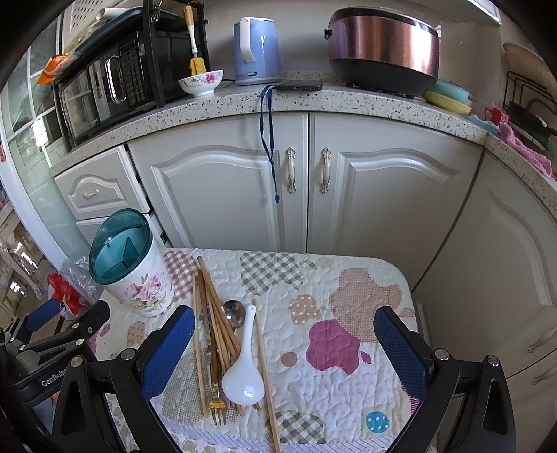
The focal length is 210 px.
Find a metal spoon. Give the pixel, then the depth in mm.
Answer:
(233, 312), 292 mm

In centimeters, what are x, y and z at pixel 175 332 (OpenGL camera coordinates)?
(-4.9, -4.0, -8.7)

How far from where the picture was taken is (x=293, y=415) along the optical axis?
202 mm

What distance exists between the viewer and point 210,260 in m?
0.38

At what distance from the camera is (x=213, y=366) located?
24.3cm

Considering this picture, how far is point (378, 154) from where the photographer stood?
39.1 centimetres

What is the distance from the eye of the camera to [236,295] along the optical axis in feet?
1.08

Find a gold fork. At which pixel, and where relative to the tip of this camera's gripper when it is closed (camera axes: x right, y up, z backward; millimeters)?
[217,404], offset (-77, -152, -70)

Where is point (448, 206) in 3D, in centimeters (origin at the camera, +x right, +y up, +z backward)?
(45.6, 11.2, -44.6)

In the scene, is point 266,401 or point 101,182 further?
point 101,182

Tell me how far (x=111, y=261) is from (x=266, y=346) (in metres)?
0.28

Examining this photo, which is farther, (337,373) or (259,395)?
(337,373)

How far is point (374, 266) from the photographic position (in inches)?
13.96

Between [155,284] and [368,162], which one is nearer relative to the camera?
[155,284]

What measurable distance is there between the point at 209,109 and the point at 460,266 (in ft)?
2.45

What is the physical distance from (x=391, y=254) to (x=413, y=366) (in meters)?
0.62

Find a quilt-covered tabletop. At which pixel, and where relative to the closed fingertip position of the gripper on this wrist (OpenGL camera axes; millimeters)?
(348, 275), offset (111, -10, -212)

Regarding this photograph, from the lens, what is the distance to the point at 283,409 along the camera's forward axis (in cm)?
20.9

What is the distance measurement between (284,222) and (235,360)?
1.233ft

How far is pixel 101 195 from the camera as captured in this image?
48.5cm

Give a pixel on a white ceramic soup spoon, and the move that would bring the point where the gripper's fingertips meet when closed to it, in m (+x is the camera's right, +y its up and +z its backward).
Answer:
[243, 376], offset (-0.047, -0.122, -0.097)
